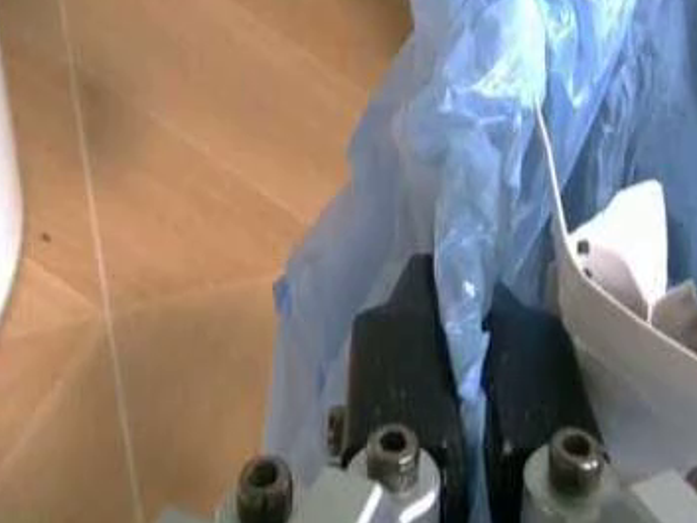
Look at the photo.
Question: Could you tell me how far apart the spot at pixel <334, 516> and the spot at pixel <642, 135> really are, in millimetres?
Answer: 146 mm

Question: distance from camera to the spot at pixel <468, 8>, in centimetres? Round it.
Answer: 12 cm

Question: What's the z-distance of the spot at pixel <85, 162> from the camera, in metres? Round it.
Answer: 0.54 m

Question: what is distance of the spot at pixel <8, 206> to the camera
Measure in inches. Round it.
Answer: 18 in

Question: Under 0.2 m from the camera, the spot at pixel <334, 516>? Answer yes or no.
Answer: yes

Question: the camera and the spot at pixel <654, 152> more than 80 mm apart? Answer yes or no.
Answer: yes

